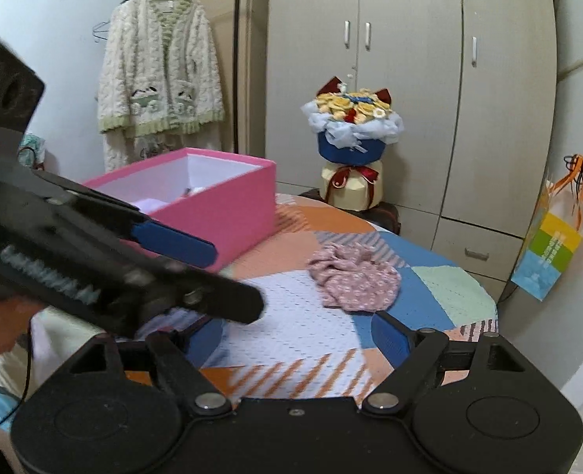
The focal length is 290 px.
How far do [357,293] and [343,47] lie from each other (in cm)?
90.4

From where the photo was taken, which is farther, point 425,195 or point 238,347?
point 425,195

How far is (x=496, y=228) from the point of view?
2.790ft

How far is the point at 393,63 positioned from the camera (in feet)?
2.611

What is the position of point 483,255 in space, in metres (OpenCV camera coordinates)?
(0.708, 0.060, 0.913)

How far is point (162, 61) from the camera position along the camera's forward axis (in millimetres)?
928

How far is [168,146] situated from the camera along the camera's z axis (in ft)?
4.693

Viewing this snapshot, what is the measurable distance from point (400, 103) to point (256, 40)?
0.730 m

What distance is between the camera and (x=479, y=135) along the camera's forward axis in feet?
2.505

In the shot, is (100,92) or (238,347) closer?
(238,347)

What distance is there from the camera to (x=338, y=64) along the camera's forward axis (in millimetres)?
877

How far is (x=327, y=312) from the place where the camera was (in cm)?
29.9

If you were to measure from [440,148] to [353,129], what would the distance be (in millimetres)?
367

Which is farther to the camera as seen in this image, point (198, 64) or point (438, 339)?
point (198, 64)

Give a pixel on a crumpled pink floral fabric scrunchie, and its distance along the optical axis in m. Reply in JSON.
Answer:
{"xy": [354, 280], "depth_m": 0.294}

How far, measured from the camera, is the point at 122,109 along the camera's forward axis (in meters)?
0.871

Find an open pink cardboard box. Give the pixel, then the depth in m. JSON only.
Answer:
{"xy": [225, 213], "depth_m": 0.339}

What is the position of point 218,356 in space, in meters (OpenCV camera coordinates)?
(-0.067, 0.109, 0.245)

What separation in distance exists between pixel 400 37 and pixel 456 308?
2.857ft
